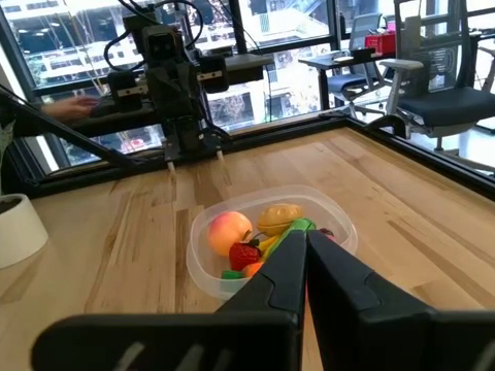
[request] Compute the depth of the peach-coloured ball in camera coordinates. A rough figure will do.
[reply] 38 cm
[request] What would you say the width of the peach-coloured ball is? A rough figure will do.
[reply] 5 cm
